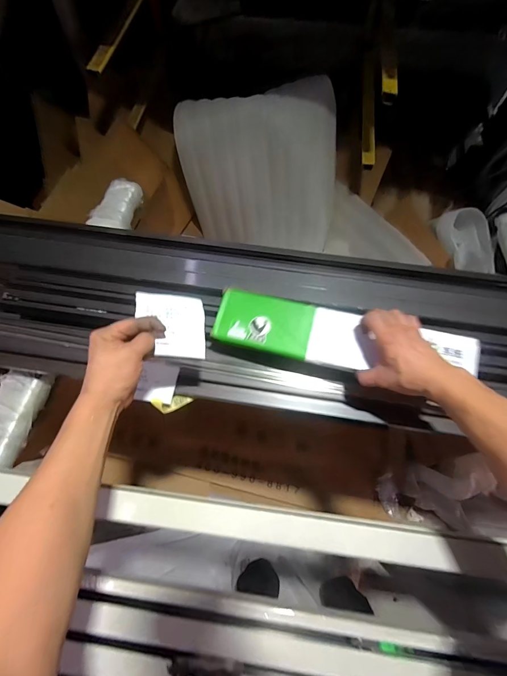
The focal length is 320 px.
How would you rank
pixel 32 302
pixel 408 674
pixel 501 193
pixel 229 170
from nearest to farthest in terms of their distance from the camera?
pixel 408 674, pixel 32 302, pixel 229 170, pixel 501 193

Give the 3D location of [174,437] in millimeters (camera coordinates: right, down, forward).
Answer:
(-300, 380, 1237)

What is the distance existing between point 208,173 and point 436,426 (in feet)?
3.83

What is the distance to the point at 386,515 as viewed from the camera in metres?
1.20

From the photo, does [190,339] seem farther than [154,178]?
No

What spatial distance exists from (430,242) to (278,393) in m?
0.90

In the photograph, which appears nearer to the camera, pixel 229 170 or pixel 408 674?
pixel 408 674

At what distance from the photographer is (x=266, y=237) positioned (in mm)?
1371

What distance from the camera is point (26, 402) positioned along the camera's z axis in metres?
0.61

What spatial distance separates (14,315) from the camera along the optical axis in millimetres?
653

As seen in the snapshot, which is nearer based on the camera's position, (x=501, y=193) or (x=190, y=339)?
(x=190, y=339)

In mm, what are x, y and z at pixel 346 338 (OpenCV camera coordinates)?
(155, 1, 538)

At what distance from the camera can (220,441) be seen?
1.27 metres

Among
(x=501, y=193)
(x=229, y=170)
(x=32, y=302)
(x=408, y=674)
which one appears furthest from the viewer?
(x=501, y=193)

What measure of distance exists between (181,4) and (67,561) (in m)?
2.12

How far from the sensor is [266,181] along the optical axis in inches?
49.38

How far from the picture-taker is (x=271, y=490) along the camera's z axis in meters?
1.21

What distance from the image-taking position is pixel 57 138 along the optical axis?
4.427ft

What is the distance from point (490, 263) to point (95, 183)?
1.38m

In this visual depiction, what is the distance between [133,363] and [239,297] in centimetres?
23.2

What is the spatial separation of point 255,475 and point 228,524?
79.1 cm

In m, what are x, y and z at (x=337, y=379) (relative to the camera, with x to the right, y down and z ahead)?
(0.152, 0.075, 0.589)

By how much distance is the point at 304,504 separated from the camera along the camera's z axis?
3.918 feet
